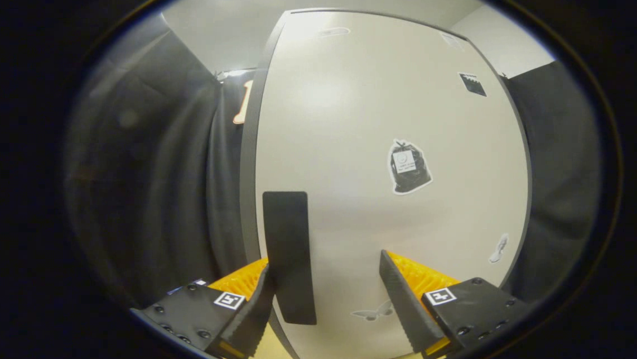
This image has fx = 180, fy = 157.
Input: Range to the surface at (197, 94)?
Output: 66.6 cm from the camera.
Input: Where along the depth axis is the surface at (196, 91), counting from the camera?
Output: The depth is 65.2 cm.
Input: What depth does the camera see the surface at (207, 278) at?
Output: I'd say 61.7 cm.
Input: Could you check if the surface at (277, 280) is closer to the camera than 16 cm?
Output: yes
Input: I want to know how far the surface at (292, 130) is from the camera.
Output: The surface at (292, 130) sits about 15.4 cm away.
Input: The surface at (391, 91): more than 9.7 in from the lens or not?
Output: no
